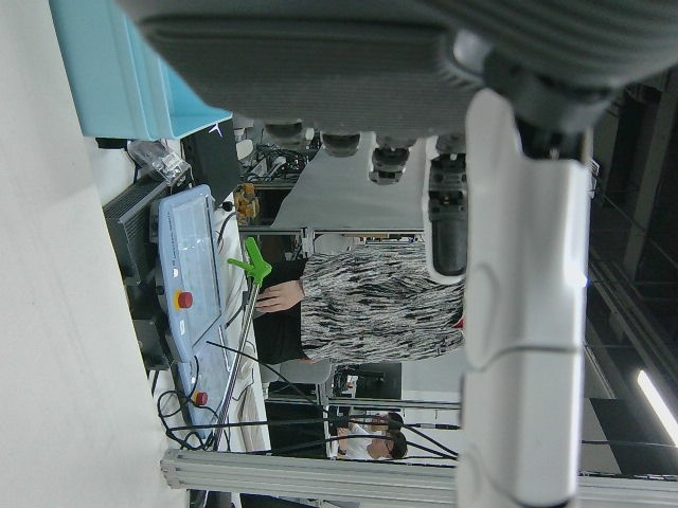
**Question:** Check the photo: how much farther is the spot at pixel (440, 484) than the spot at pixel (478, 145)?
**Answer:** 66.3 centimeters farther.

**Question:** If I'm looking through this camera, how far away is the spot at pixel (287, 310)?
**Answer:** Maybe 176.0 centimeters.

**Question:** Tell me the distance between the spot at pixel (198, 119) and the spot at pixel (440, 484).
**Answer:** Roughly 67.6 centimeters in a straight line.

